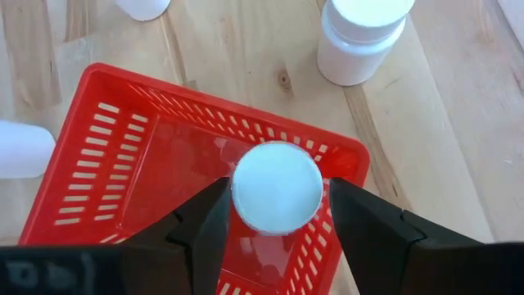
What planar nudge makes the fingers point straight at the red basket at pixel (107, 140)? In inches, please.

Go 4.1 inches to the left and 0.1 inches up.

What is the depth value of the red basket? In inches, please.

The depth is 6.4 inches.

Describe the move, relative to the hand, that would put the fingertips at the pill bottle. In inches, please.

That's 0.2 inches to the left, 0.2 inches up and 0.2 inches back.

